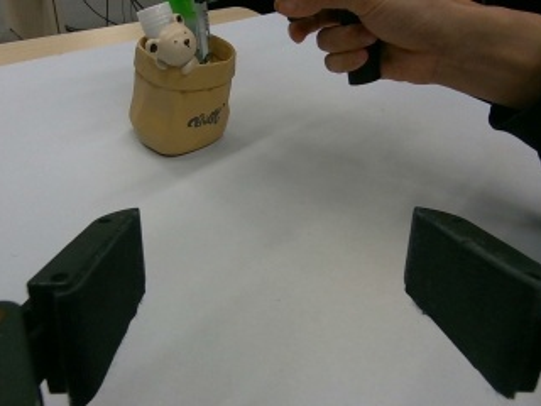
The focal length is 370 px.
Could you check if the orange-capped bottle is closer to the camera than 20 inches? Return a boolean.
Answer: This photo doesn't show any orange-capped bottle.
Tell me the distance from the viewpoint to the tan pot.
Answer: 10.7 inches.
